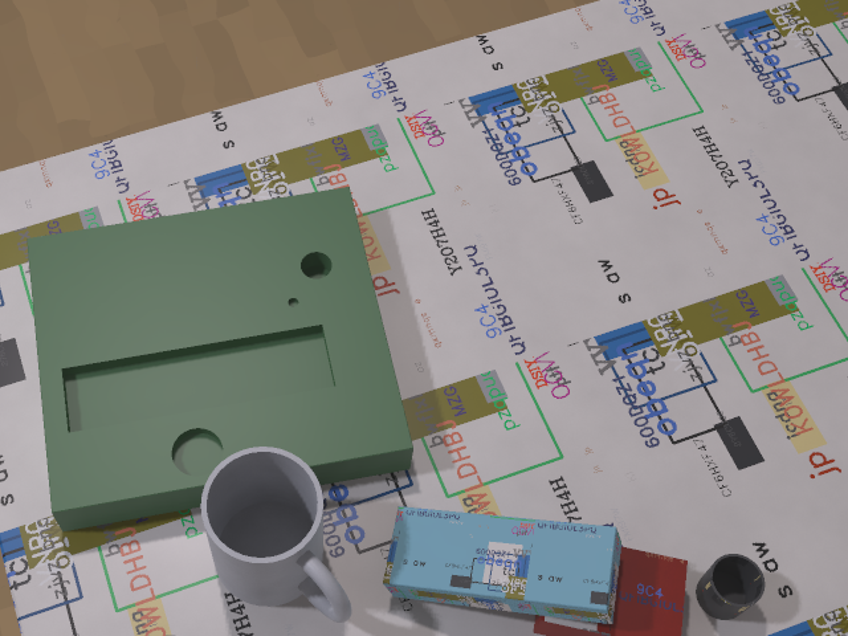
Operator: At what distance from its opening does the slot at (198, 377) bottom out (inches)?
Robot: 0.4
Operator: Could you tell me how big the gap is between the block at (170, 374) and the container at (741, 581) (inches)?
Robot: 7.1
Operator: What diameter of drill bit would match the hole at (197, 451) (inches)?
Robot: 1.2
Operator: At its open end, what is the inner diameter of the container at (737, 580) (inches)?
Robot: 1.1
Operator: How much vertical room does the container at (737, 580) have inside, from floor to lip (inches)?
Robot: 1.1
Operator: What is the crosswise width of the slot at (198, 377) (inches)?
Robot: 1.7
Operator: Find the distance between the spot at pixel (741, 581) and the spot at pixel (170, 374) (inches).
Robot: 14.2
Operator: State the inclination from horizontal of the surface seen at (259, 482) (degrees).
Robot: 90
